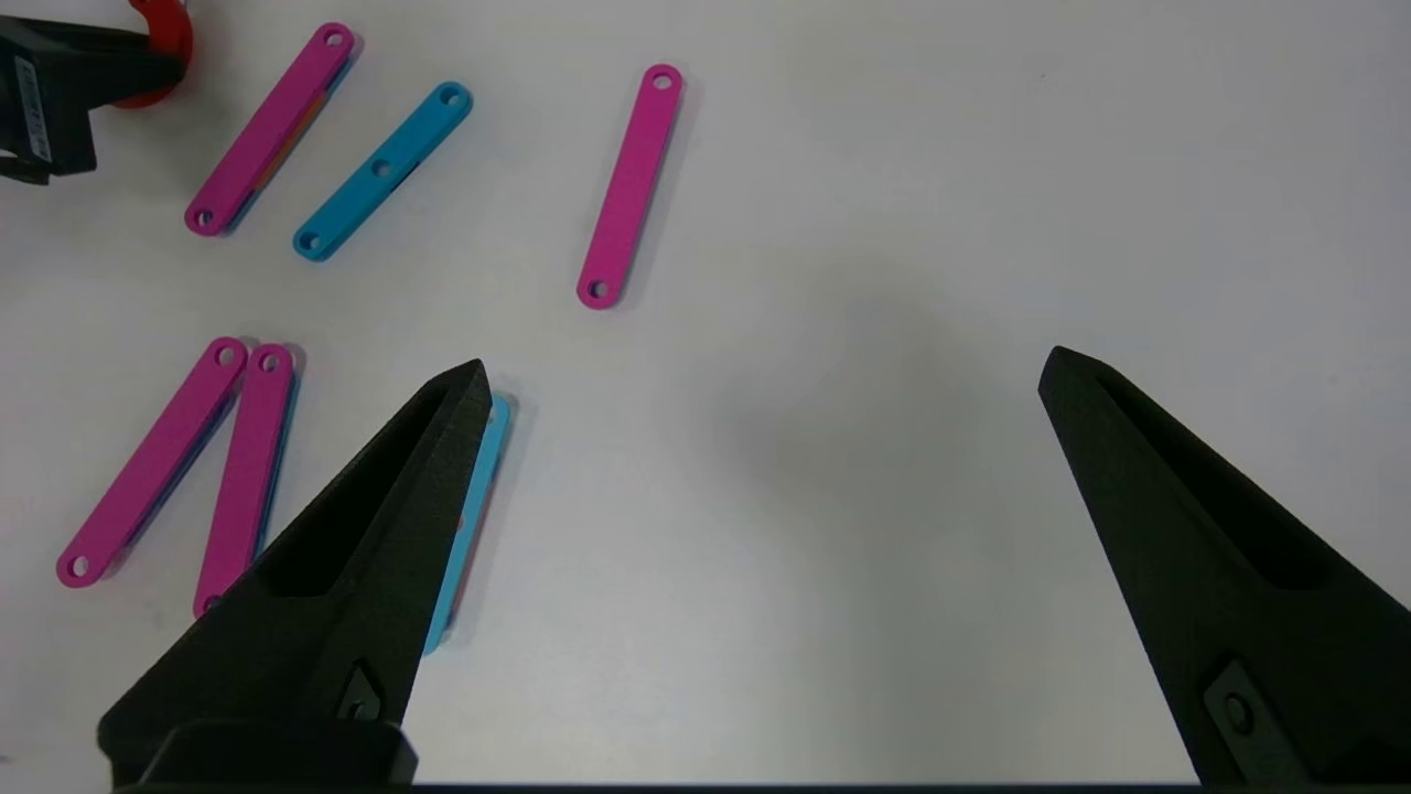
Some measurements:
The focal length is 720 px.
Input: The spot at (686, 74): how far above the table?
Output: Roughly 0.0cm
